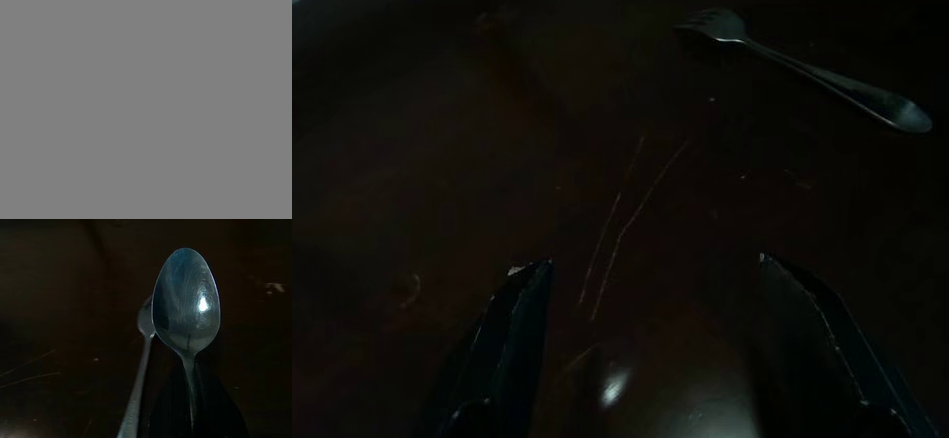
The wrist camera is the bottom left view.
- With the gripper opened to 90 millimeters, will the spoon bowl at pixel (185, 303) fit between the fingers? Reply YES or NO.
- YES.
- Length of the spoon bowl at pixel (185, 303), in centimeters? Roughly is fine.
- Probably 6 centimeters.
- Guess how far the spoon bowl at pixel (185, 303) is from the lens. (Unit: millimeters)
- 119 millimeters from the camera.
